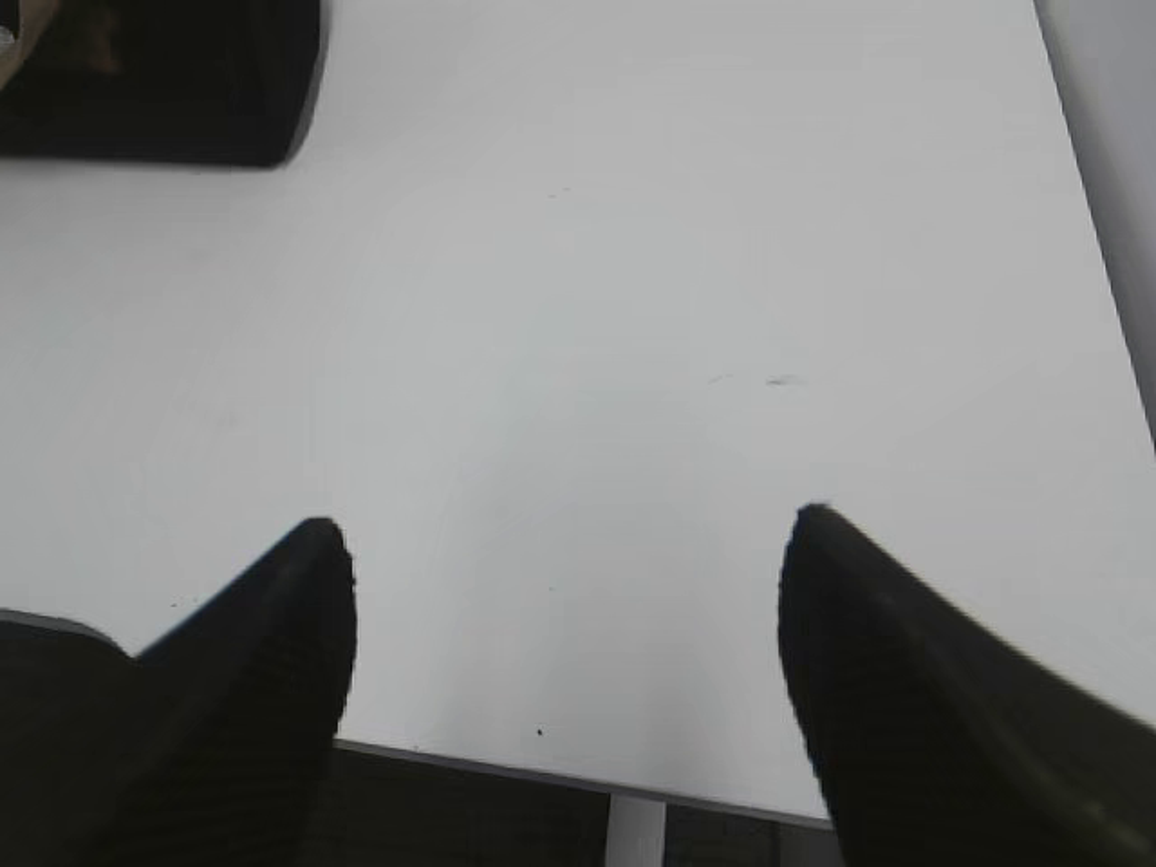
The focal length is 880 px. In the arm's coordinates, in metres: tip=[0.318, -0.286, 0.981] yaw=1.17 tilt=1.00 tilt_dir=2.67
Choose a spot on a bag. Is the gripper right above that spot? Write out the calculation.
Bag: at (163, 82)
Where the gripper would land: (494, 815)
Offset right in the picture ≈ -0.157 m
Offset up in the picture ≈ 0.290 m
Picture right, in the arm's axes = (cos(yaw), sin(yaw)) = (cos(1.17), sin(1.17)) = (0.390, 0.921)
Picture up, in the arm's axes = (-sin(yaw), cos(yaw)) = (-0.921, 0.390)
Move = offset right × picture right + offset up × picture up = -0.157 × (0.390, 0.921) + 0.290 × (-0.921, 0.390) = (-0.328, -0.031) m
Target = tip + move = (0.318, -0.286) + (-0.328, -0.031) = (-0.010, -0.317) m
Length of the move = √((-0.328)² + (-0.031)²) = 0.329 m
Lined up (within 0.02 m)? 0.329 ≥ 0.02, so no
